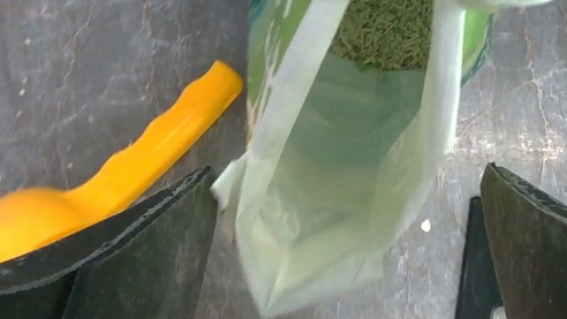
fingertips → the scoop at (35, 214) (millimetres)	190
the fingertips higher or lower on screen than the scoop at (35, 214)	higher
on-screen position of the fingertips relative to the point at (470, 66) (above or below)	below
